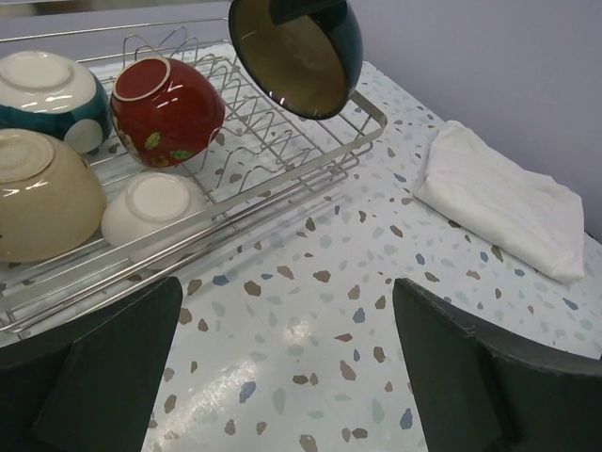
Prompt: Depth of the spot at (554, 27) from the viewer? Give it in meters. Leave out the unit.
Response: 0.540

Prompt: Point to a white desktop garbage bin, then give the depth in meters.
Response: White desktop garbage bin not visible

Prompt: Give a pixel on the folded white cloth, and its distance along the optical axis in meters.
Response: (503, 201), 0.526 m

